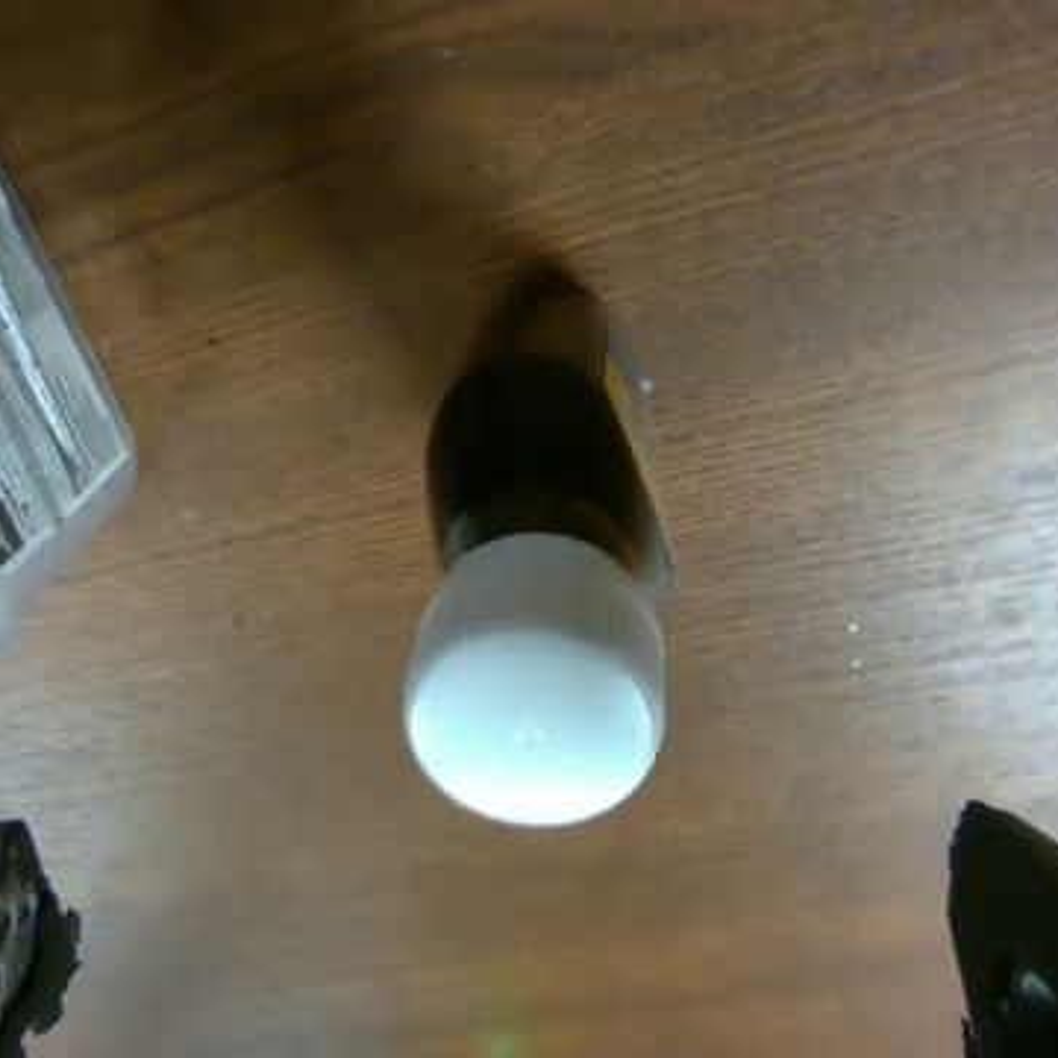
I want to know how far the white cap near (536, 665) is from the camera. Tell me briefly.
The depth of the white cap near (536, 665) is 10.3 cm.
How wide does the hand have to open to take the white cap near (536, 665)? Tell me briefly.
The white cap near (536, 665) is approximately 2.9 cm in width.
